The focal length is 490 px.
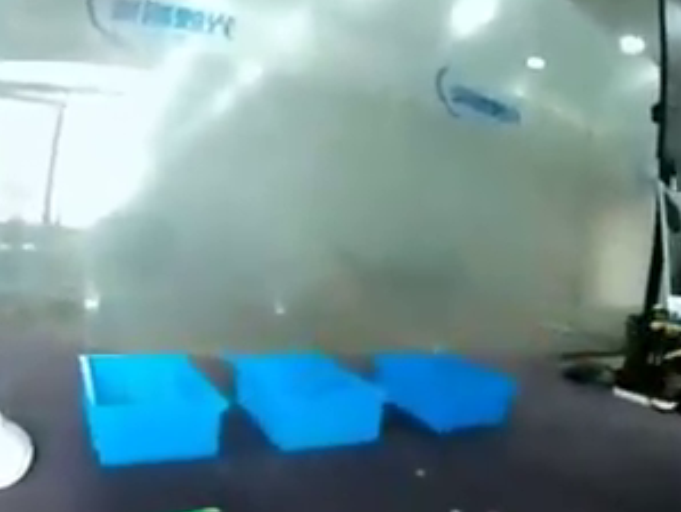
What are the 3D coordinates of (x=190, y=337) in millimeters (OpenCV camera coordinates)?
(-233, 121, 721)

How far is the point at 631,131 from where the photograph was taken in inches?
48.65

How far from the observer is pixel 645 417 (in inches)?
24.01

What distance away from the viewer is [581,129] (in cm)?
111.4

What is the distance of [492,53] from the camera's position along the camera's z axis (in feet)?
3.137

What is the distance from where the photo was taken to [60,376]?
541 mm

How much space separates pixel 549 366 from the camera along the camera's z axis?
93.5 centimetres

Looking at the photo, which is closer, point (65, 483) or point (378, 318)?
point (65, 483)

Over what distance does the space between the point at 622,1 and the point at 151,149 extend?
1.453m

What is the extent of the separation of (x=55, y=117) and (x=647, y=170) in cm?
153.3

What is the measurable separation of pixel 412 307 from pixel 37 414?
67.3 cm

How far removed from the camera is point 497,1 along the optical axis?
95.6cm

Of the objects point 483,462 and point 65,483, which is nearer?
point 65,483

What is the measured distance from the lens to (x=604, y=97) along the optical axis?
1.160m

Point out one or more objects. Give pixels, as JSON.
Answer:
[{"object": "frosted glass wall", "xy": [298, 85]}]

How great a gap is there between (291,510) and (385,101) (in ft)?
2.335

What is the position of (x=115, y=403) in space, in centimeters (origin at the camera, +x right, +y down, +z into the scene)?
(-24.3, 15.1, 46.3)

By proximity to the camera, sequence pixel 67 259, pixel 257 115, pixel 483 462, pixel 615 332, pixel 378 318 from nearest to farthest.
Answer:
pixel 483 462
pixel 67 259
pixel 257 115
pixel 378 318
pixel 615 332
